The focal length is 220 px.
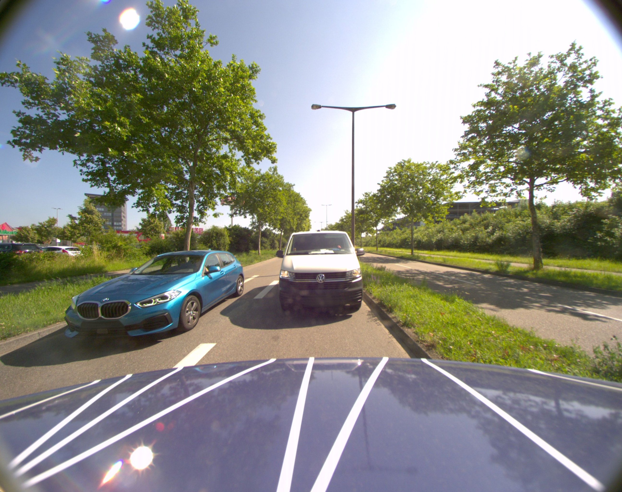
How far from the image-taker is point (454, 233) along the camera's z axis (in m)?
34.7

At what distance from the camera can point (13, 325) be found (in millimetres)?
4341

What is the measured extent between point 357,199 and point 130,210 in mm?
35766

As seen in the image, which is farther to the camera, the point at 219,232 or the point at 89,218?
the point at 219,232

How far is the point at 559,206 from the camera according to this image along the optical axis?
901 inches

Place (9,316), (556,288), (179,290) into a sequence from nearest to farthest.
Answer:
(179,290) → (9,316) → (556,288)

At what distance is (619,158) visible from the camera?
321 inches

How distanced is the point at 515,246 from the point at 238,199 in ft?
101

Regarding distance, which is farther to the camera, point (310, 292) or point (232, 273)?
point (232, 273)

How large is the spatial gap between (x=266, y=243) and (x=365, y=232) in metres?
26.9

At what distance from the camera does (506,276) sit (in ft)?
35.2

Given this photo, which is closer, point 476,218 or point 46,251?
point 46,251

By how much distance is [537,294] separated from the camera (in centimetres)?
759

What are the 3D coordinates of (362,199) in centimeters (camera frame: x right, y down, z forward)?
(977, -956, 4268)

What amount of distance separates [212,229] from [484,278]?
29312 millimetres

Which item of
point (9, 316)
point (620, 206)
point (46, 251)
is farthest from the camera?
point (620, 206)

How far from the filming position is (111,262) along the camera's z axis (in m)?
14.9

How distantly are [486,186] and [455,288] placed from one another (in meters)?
9.51

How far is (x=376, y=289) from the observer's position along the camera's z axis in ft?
21.1

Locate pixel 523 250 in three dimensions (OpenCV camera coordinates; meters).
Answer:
(21.72, 0.21, 22.43)

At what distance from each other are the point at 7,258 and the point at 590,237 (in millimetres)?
38926

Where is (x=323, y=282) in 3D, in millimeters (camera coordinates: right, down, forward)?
(217, 634, 4127)

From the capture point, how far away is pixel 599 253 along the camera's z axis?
1709cm
